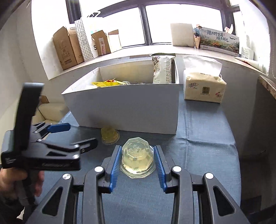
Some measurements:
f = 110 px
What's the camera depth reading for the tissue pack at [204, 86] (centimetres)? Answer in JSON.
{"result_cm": 27.6}
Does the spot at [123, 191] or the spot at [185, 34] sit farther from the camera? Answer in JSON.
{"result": "spot at [185, 34]"}
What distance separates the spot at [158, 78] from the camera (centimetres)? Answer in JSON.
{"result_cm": 28.6}
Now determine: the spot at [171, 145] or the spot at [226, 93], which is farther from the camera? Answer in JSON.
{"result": "spot at [226, 93]"}
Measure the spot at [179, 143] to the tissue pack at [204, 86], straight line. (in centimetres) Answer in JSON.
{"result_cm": 19.1}
